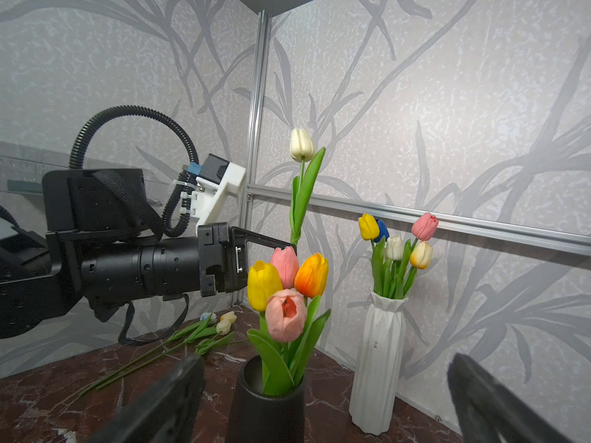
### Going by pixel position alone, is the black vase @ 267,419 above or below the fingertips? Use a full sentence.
In the camera image, the black vase @ 267,419 is below the fingertips.

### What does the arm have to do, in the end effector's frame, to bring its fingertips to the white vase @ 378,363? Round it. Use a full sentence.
The hand-frame displacement from the fingertips to the white vase @ 378,363 is 10 cm to the right, 33 cm down and 23 cm forward.

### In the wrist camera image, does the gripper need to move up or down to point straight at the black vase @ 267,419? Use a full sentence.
Pointing the TCP at the black vase @ 267,419 means moving it in the image down.

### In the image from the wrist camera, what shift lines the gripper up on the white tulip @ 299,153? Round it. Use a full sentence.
The horizontal and vertical correction to target the white tulip @ 299,153 is 3 cm to the left and 2 cm up.

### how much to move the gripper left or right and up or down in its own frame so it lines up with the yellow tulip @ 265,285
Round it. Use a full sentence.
In the tool frame, pointing the fingers straight at the yellow tulip @ 265,285 calls for a shift of 6 cm to the left and 8 cm down.

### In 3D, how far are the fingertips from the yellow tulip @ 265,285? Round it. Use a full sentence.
The separation between the fingertips and the yellow tulip @ 265,285 measures 17 cm.

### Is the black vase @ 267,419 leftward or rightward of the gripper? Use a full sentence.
To bring the tool in line with the black vase @ 267,419, nudge it left.

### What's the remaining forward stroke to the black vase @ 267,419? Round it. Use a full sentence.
Along the tool axis, the black vase @ 267,419 sits beyond the tool tip by 7 cm.

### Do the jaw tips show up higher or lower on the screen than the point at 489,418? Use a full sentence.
The jaw tips are higher in the 2D image.

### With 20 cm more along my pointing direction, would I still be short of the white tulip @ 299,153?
yes

